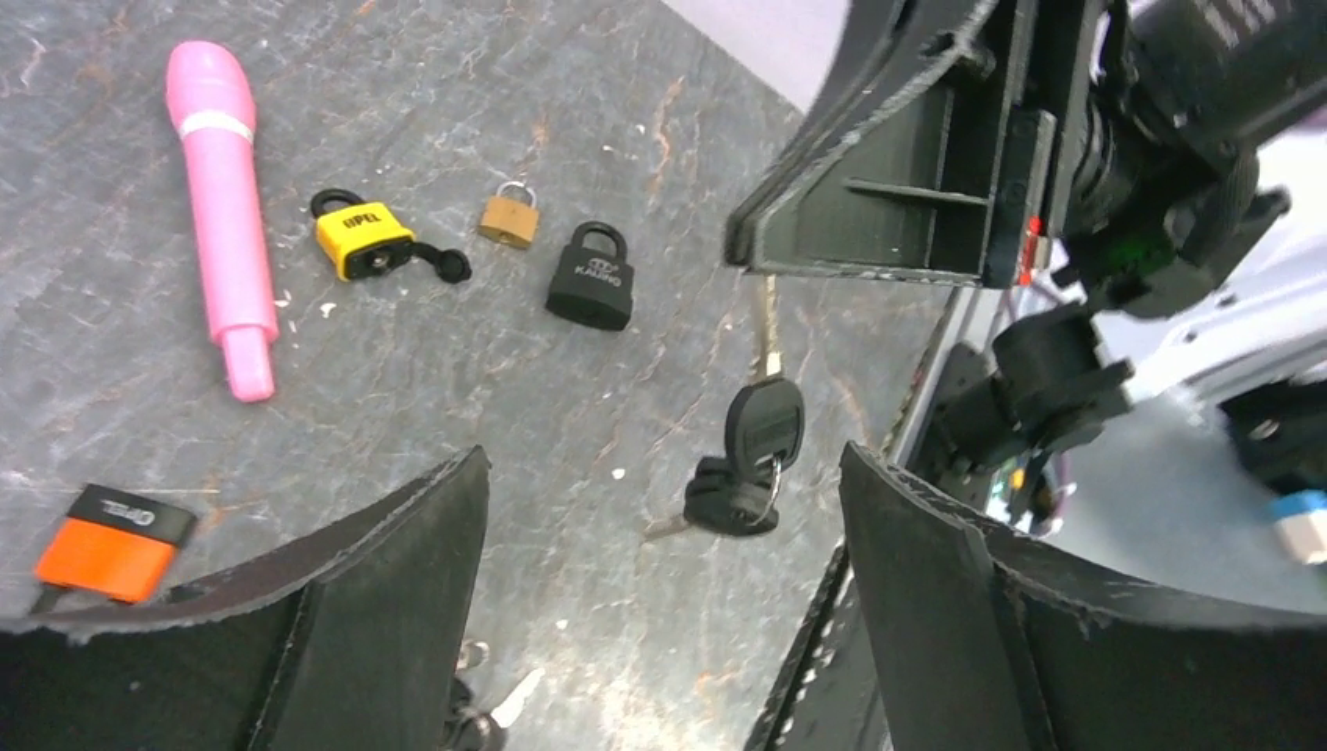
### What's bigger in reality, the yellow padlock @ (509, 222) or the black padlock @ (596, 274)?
The black padlock.

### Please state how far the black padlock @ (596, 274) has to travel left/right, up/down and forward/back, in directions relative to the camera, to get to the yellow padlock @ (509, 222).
0.063 meters to the left, then 0.038 meters up, then 0.011 meters forward.

